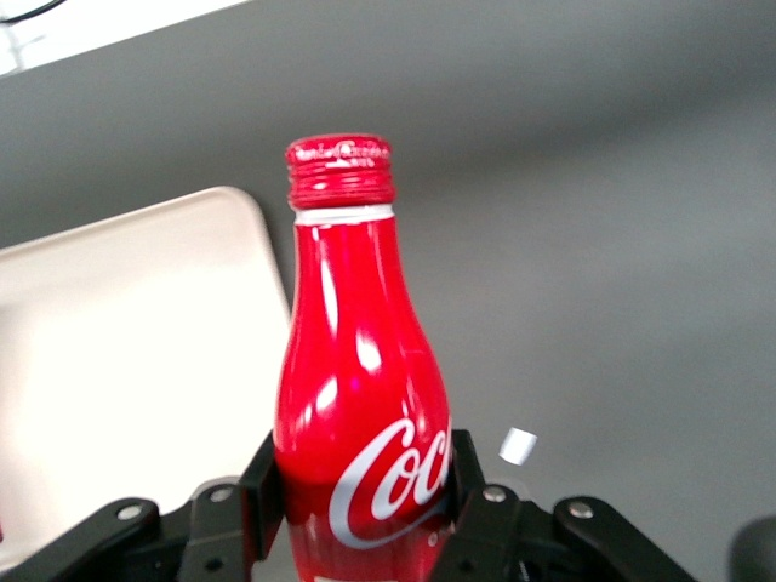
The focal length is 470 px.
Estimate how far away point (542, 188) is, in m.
0.398
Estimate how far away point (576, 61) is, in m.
0.394
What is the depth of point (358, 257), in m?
0.117
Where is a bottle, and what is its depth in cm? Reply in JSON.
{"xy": [361, 417], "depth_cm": 11.6}
